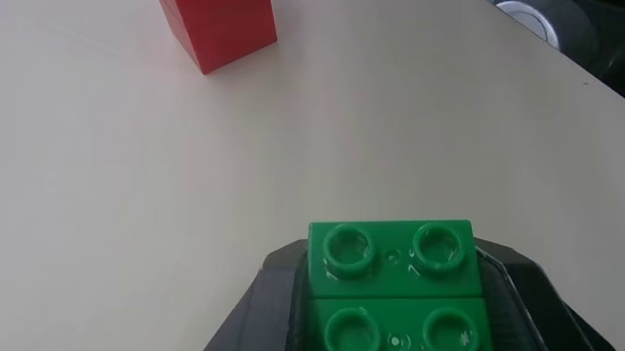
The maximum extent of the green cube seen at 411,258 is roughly 0.03 meters.
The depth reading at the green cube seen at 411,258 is 0.08 meters.
